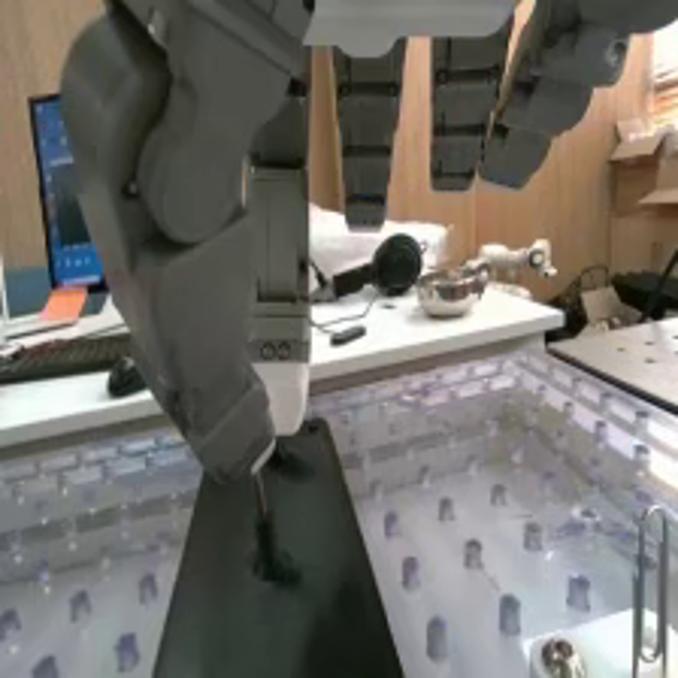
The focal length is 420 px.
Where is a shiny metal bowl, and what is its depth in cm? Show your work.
Pixel: (452, 292)
Endpoints: (419, 293), (482, 293)
Size in pixels = 482 - 419 = 63 px
Actual size: about 11.3 cm
Depth = focal length * actual size / size in pixels = 420 * 11.3 / 63 = 75.3 cm
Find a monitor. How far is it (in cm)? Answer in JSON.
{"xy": [74, 258], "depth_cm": 87.9}
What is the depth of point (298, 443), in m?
0.23
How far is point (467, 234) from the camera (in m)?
2.58
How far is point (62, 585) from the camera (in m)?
0.17
